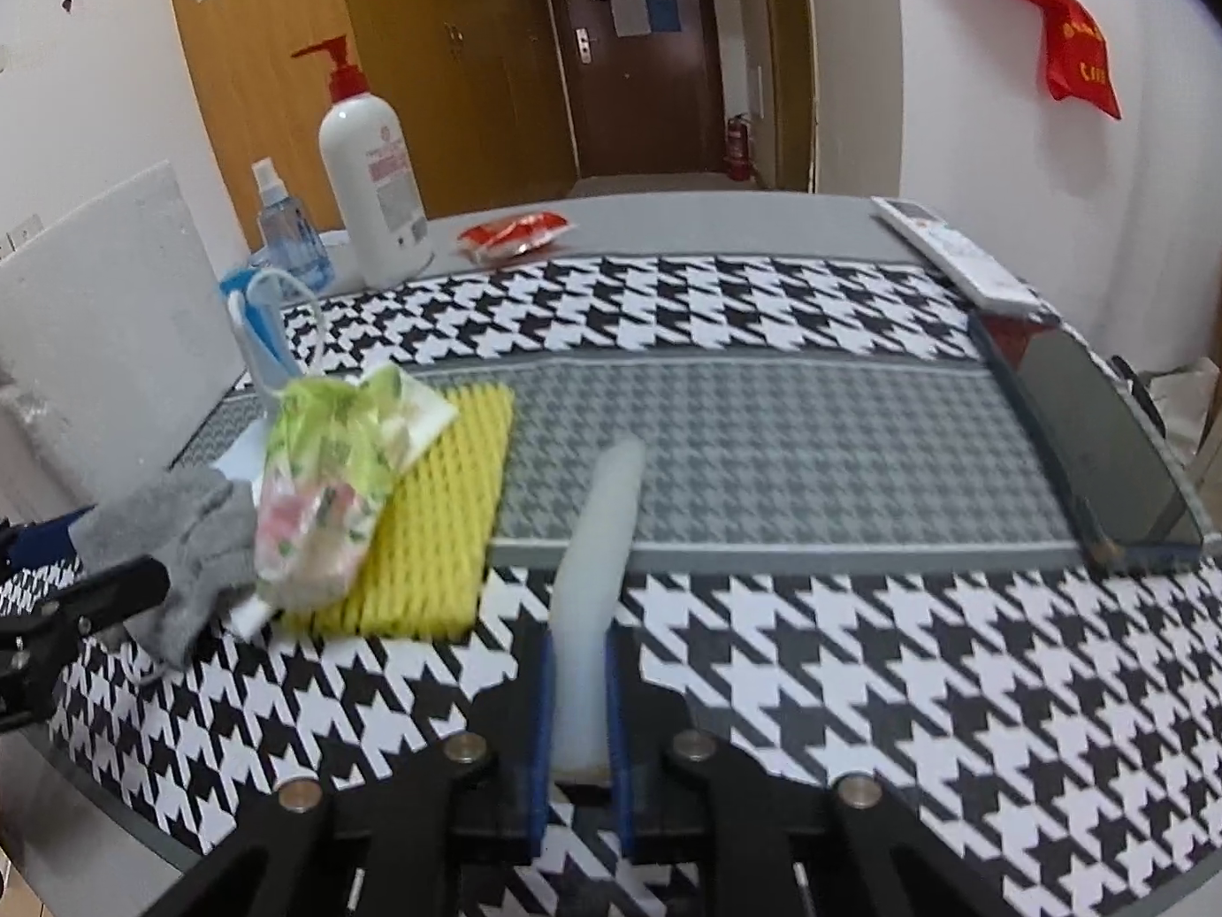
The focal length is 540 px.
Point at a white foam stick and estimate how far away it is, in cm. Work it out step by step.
Position in the image: (592, 569)
Opposite edges: (551, 603), (615, 610)
Size in pixels = √((615 − 551)² + (610 − 603)²) = 64 px
Physical size ≈ 1.6 cm
Depth = focal length × physical size ÷ size in pixels = 540 × 1.6 ÷ 64 = 13.5 cm
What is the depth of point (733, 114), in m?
2.808
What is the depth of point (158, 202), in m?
0.209
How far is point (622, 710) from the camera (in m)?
0.091
